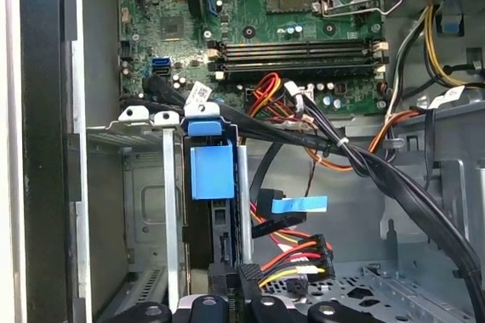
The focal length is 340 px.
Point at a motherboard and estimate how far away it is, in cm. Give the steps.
Location: (219, 14)
Opposite edges: (120, 28), (382, 28)
Apparent size = 382 - 120 = 262 px
Real size ≈ 24.3 cm
Depth = focal length × real size / apparent size = 340 × 24.3 / 262 = 31.5 cm
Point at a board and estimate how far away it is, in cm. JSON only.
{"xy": [160, 29], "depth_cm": 31.2}
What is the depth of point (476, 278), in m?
0.18
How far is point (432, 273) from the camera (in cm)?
26.2
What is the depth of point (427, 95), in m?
0.32
